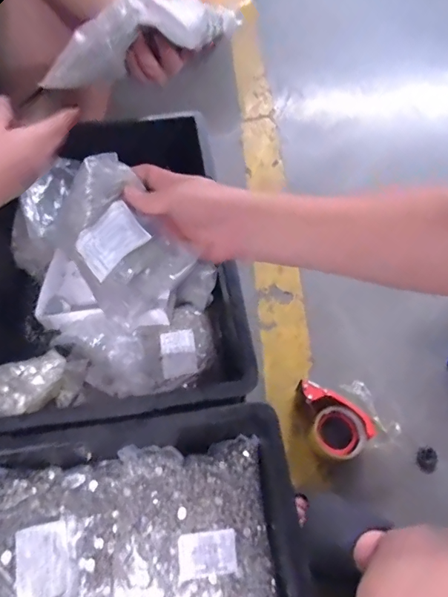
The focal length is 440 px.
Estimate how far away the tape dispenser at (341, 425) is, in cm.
75.0
